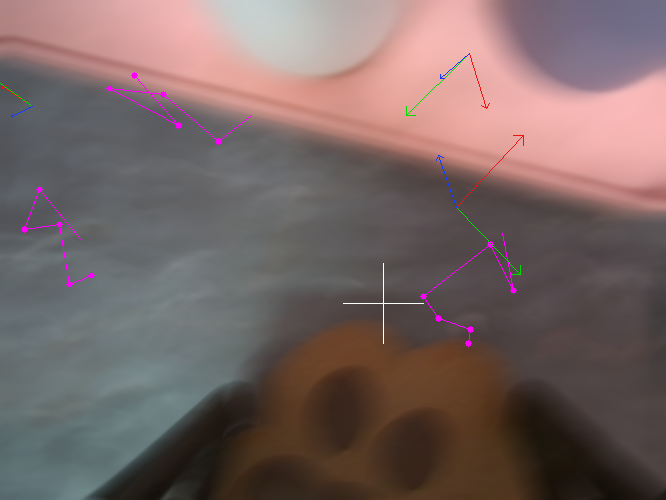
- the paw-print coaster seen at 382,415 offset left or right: 4 millimetres to the right.
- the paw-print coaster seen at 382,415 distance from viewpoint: 99 millimetres.
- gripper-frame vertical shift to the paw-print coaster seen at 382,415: 8 millimetres down.
